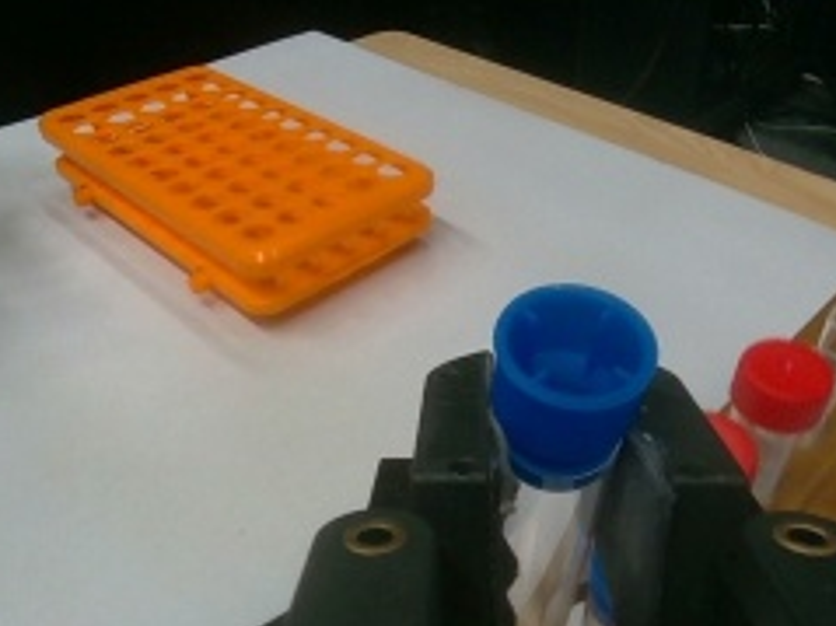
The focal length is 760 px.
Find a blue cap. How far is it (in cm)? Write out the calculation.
Location: (571, 337)
Edge pixels: (567, 489), (579, 286)
Span in pixels = sqrt((579 - 567)^2 + (489 - 286)^2) = 203 px
True span ≈ 2.3 cm
Distance = focal length * true span / span in pixels = 760 * 2.3 / 203 = 8.6 cm
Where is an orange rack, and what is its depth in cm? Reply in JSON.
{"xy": [264, 197], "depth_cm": 40.2}
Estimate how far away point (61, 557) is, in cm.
29.0
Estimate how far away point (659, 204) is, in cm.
47.8
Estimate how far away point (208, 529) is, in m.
0.300
